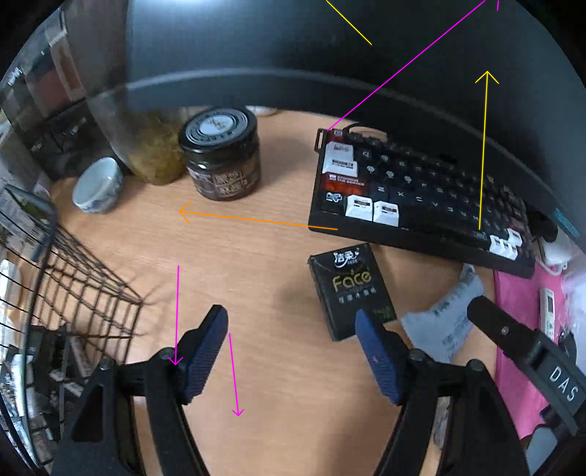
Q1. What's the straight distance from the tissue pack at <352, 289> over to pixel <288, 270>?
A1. 5.2 centimetres

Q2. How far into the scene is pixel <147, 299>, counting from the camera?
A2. 15.4 centimetres

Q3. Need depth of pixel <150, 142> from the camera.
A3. 15.6 centimetres

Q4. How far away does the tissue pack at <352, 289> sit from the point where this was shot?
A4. 14.9 centimetres

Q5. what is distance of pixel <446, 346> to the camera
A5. 12.5 centimetres

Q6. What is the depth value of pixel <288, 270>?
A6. 17.3 centimetres

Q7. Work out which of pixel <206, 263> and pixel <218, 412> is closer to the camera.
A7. pixel <218, 412>

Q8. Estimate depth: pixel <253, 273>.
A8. 17.0 centimetres

